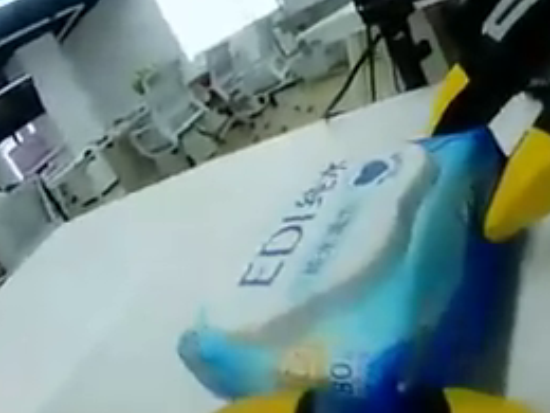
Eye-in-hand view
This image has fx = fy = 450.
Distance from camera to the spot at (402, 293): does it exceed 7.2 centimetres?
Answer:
yes
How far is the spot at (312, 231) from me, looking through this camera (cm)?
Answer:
16.3 centimetres
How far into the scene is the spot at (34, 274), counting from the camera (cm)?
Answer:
71.2 centimetres
